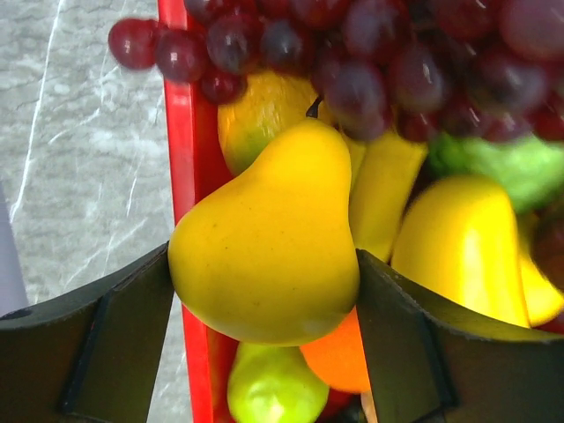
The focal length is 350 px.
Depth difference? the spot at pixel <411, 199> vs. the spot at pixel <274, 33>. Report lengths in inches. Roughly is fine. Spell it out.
two inches
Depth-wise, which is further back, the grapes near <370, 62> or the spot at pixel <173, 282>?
the spot at pixel <173, 282>
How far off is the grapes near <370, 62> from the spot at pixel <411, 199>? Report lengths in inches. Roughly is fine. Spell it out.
three inches
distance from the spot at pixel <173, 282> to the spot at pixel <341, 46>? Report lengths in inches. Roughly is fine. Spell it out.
four inches
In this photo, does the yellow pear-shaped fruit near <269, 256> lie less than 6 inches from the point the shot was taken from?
yes
